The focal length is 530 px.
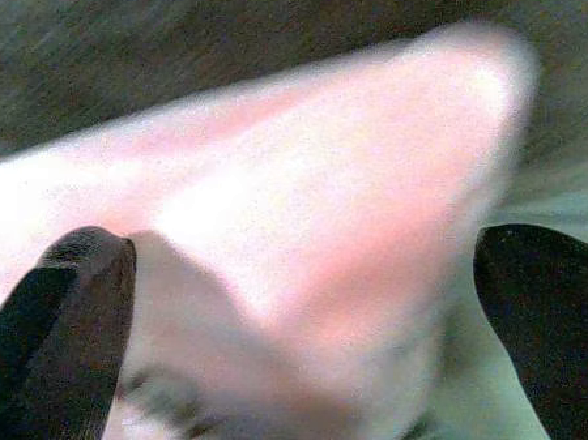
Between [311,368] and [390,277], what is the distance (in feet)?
0.09

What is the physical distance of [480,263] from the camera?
10.6 centimetres

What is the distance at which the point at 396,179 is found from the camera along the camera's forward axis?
9.5cm

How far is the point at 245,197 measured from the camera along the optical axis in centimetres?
10.5

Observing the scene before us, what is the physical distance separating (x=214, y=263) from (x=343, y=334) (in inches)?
1.21

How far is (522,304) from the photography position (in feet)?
0.31

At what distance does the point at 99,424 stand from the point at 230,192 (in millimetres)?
49

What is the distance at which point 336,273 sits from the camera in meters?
0.10

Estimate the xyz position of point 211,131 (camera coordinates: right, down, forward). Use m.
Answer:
(-0.017, -0.018, 0.104)

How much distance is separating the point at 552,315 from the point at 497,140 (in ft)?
0.11

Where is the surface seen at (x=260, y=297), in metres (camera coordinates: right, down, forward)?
(-0.007, 0.016, 0.107)

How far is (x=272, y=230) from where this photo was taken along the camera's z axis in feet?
0.34

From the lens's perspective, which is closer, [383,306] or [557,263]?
[557,263]

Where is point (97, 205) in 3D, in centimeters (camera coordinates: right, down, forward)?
(-4.0, -0.3, 10.6)

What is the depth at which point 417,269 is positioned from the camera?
10.6cm

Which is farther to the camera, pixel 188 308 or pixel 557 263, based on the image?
pixel 188 308

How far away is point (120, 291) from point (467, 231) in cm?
6.4

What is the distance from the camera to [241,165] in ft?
0.35

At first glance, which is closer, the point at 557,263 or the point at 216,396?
the point at 557,263

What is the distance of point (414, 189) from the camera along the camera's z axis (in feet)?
0.31

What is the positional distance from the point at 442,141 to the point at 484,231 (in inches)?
0.69
